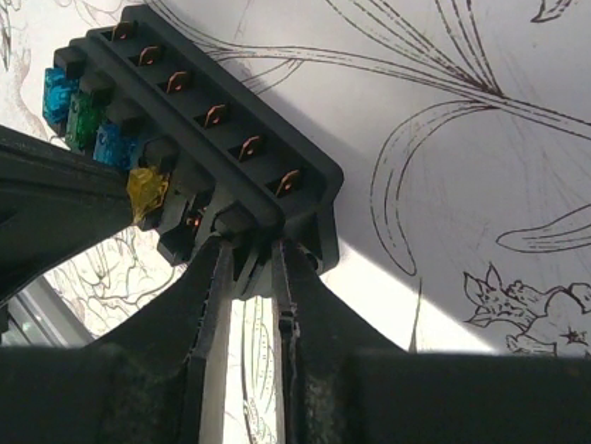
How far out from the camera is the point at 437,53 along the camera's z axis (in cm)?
12.2

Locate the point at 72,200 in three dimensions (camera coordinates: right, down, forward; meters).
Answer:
(-0.053, -0.005, 0.130)

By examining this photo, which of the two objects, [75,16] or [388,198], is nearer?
[388,198]

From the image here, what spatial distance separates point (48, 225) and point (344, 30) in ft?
0.283

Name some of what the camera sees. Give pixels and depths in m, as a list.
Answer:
- yellow fuse (144, 191): 0.150 m

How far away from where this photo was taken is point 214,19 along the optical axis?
161mm

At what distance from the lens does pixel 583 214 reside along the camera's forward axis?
11.5 cm

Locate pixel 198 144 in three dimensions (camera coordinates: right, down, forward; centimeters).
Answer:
(-2.6, -2.1, 14.9)

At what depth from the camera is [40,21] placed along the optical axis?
8.97 inches

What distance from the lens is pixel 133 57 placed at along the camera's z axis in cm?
16.5

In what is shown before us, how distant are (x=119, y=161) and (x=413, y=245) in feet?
0.286

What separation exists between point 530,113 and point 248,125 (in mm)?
73

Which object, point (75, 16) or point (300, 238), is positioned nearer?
point (300, 238)

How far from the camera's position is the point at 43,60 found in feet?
0.775

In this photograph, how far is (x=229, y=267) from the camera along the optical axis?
12.6 cm

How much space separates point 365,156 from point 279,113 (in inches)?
1.17

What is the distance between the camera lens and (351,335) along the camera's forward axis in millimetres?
85

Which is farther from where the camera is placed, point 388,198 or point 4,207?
point 388,198
